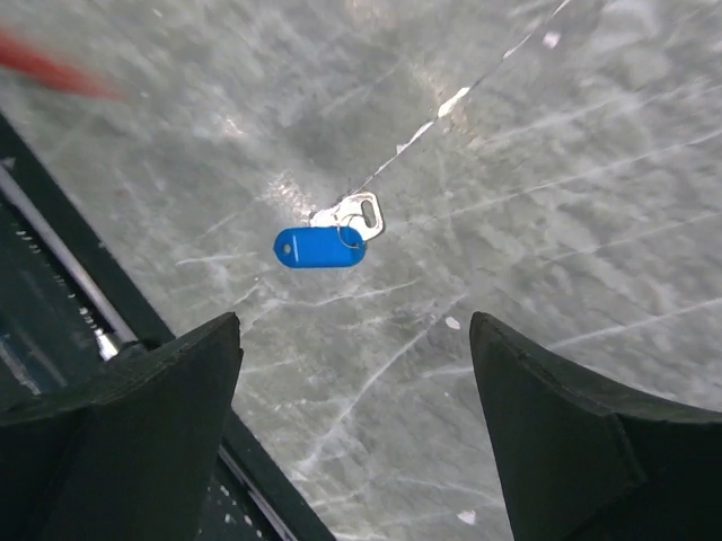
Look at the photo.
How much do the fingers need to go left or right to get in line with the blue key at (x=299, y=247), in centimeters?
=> 3.2 to the left
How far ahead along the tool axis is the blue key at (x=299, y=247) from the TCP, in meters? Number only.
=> 0.078
